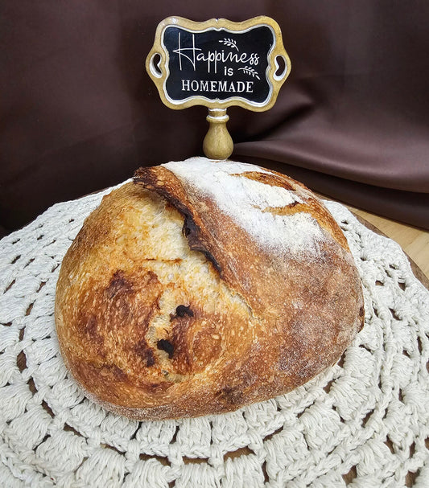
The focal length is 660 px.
Question: how far away is the sourdough bread loaf at (205,290) from the camera in this shot
Answer: 506 mm.

Question: What's the camera's distance to the point at (300,85)?
Answer: 802 mm.

Question: Give me the depth of the wooden sign stand.
Answer: 691 mm.

Question: Roughly how far is the sourdough bread loaf at (205,290) from the point at (300,85) in the actual scene?
Answer: 390 mm.

Question: Estimate how far from the lens the point at (328,356) is.
Answer: 528 mm.

Question: How far away from the viewer does the point at (344,56) sit?
Answer: 762 mm.

Question: how far away is the point at (178,138) from the camera in this shot
Answer: 817 mm.

